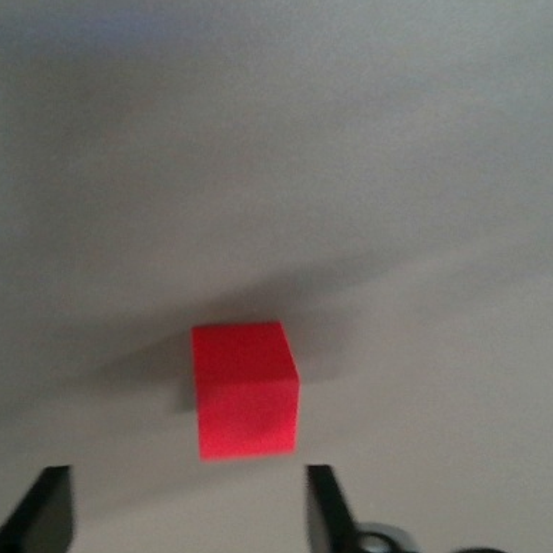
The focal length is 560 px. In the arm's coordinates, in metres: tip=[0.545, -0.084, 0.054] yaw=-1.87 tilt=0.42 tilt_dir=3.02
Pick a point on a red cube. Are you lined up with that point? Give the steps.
Red cube: at (247, 383)
Spot straight below the gripper: (182, 356)
Gap right in the image ≈ 0.022 m
Gap up in the image ≈ 0.015 m, ignoring height (the point only appears below the landing spot because of the viewpoint)
Image right, in the arm's axes = (cos(yaw), sin(yaw)) = (cos(-1.87), sin(-1.87)) = (-0.295, -0.956)
Image up, in the arm's axes = (-sin(yaw), cos(yaw)) = (0.956, -0.295)
Move = gap right * image right + gap up * image up = 0.022 * (-0.295, -0.956) + 0.015 * (0.956, -0.295) = (0.008, -0.025) m
Goal = tip + move = (0.545, -0.084) + (0.008, -0.025) = (0.553, -0.109) m
Distance to move = sqrt(0.008^2 + (-0.025)^2) = 0.026 m
Lined up (within 0.02 m)? 0.026 >= 0.02, so no
